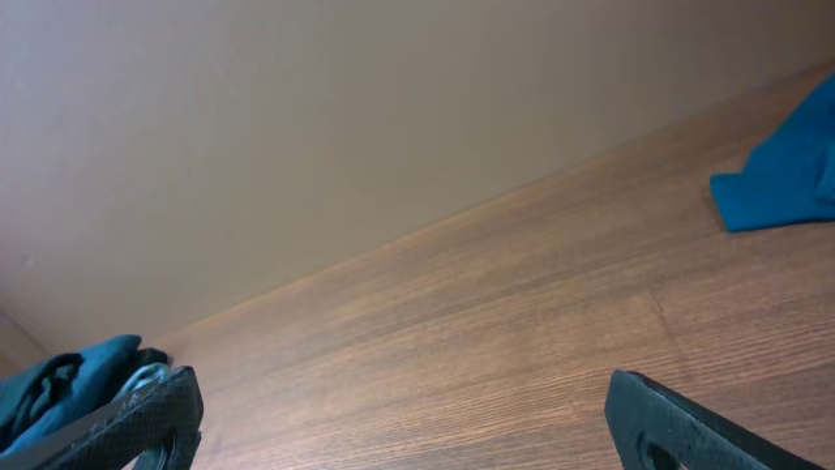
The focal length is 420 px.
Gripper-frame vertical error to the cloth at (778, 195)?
4.2 cm down
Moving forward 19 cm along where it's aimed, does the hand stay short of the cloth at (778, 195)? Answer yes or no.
yes
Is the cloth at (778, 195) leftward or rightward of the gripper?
right
